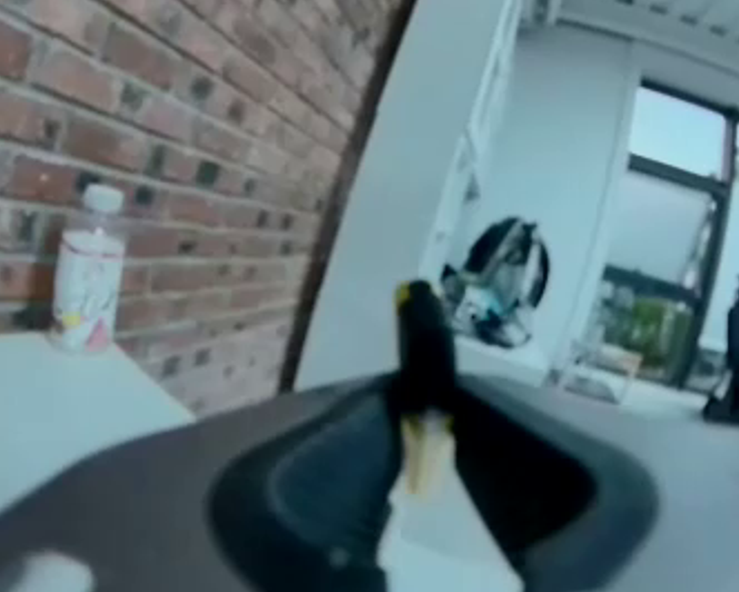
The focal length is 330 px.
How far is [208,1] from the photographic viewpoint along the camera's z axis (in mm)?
338

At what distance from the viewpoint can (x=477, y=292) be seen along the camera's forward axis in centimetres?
95.2

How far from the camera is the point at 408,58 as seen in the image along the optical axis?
0.738 metres

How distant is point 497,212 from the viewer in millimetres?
1833

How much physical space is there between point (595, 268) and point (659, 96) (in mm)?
1448

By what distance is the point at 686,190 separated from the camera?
1640mm

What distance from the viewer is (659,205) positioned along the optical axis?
5.647ft

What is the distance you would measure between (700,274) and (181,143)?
9.380 feet

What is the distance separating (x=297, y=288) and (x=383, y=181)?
36.6 centimetres

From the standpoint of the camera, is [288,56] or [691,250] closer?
[288,56]

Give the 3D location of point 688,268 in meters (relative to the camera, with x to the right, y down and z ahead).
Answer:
(2.179, -0.067, 1.720)

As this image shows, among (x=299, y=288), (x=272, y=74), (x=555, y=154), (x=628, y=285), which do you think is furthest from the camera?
(x=628, y=285)

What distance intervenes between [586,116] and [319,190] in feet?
6.102

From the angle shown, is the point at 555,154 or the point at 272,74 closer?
the point at 272,74

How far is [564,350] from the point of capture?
1.838 meters

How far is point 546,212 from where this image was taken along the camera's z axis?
176.1 centimetres

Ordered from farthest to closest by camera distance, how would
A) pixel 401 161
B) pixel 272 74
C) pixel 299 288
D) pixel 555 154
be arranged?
pixel 555 154 > pixel 299 288 > pixel 401 161 > pixel 272 74

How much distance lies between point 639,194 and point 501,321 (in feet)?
6.169

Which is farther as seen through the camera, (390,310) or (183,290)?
(390,310)

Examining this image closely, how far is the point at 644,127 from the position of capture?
1654mm

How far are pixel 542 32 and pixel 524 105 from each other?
1.998 ft

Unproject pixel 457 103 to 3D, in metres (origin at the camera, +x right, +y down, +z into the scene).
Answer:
(0.211, -0.470, 0.711)

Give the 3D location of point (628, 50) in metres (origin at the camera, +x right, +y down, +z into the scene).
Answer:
(1.737, -1.585, 1.433)
